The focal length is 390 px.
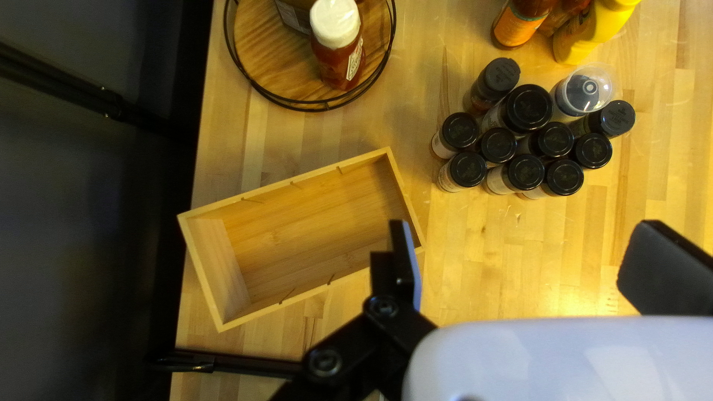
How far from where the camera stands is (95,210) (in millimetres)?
599

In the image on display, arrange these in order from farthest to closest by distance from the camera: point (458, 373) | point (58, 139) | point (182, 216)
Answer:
point (58, 139)
point (182, 216)
point (458, 373)

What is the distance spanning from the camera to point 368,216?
56.9 centimetres

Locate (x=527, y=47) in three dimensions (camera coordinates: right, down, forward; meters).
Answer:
(0.256, -0.238, 0.578)

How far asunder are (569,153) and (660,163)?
20.5 centimetres

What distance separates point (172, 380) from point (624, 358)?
0.643 meters

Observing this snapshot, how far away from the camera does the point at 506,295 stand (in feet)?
1.862

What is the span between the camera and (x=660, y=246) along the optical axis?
0.131m

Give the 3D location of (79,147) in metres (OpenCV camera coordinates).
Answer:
(-0.398, -0.087, 0.563)

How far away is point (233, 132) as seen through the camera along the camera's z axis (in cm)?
59.0

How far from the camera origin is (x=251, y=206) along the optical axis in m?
0.553

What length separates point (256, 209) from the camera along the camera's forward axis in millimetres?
568

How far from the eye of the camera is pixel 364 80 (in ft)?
1.850

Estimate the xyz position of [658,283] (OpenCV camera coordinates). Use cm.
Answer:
(10.2, 2.5, 13.1)

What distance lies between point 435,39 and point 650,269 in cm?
52.6

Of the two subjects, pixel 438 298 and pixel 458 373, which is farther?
pixel 438 298

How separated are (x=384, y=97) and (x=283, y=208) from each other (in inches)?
8.80

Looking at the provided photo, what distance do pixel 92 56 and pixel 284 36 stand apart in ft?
0.966

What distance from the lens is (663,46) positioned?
572 millimetres

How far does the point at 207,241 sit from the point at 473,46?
469 millimetres

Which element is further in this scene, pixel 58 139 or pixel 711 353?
pixel 58 139

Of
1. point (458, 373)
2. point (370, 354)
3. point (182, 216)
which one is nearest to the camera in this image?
point (458, 373)

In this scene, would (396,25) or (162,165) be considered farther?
(162,165)
